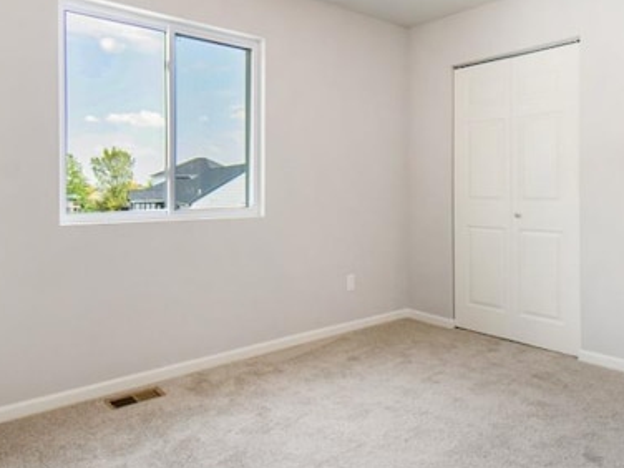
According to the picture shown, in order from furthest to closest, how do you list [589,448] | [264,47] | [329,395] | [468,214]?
[468,214] → [264,47] → [329,395] → [589,448]

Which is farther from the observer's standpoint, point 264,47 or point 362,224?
point 362,224

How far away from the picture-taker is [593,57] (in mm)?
3170

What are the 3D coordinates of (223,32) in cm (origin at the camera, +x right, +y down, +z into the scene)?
(-57, -128, 310)

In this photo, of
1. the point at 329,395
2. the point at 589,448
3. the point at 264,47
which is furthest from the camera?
the point at 264,47

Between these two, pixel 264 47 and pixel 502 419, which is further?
pixel 264 47

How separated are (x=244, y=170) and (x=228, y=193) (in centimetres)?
20

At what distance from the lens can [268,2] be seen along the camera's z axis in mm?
3257

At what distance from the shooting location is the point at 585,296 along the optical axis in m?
3.33

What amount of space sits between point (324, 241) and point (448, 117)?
1436 mm

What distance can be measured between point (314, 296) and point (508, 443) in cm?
173

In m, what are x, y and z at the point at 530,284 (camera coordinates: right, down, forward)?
(1.53, 0.35, 3.65)

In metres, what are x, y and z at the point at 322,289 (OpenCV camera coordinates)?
(0.07, 0.40, 3.75)

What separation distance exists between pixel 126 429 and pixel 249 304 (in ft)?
3.86

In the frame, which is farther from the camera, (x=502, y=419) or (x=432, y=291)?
(x=432, y=291)

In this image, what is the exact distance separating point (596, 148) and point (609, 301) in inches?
37.2

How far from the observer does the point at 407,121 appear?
4300 millimetres

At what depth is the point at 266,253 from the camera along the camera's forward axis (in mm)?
3383

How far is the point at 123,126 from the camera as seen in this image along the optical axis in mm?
2774

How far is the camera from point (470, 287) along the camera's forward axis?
13.1ft

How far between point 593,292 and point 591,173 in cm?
75

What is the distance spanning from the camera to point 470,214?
396 cm

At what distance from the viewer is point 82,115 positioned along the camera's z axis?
2.62 metres
